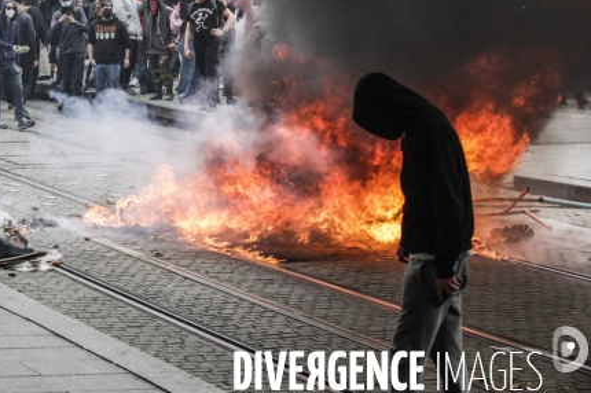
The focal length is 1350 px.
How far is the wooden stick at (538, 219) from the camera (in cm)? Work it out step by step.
Opposite edges: (524, 209), (550, 229)
True span ≈ 27.5 cm
Span in pixels = sqrt((550 - 524)^2 + (229 - 209)^2) = 33 px
Depth = focal length * true span / span in pixels = 1350 * 27.5 / 33 = 1125.0 cm
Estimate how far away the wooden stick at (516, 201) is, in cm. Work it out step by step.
Opposite edges: (528, 187), (504, 213)
True span ≈ 30.0 cm
Span in pixels = sqrt((528 - 504)^2 + (213 - 187)^2) = 35 px
Depth = focal length * true span / span in pixels = 1350 * 30.0 / 35 = 1157.1 cm
